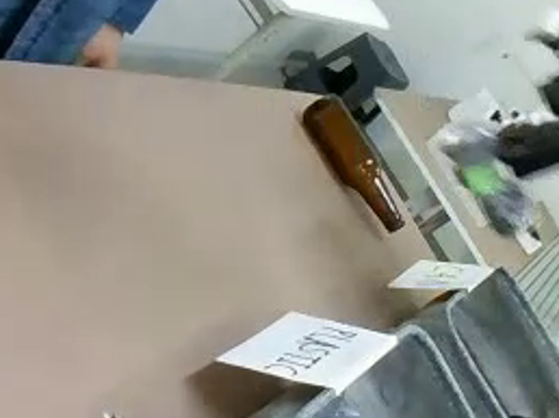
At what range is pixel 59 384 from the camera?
47.1cm

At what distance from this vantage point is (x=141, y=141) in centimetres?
69.8

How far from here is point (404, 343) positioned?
2.187ft

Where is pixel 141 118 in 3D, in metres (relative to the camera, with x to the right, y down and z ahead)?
(-0.127, -0.085, 0.720)

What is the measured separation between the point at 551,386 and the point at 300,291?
42.2 cm

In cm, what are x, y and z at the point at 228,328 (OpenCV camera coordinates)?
(-4.2, 9.8, 64.0)

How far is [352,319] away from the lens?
812 millimetres

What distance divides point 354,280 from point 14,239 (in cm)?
44.9

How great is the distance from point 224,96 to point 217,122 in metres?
0.057

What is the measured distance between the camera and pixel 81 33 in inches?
27.66

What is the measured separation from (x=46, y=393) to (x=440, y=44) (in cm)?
344.6

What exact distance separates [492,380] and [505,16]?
283.3 cm

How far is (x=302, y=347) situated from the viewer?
0.585 meters

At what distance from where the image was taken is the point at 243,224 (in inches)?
29.81

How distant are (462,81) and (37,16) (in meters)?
3.201

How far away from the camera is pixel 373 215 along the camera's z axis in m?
1.021

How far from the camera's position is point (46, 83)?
0.636 metres

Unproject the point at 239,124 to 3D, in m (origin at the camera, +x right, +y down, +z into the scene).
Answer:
(-0.044, -0.094, 0.867)
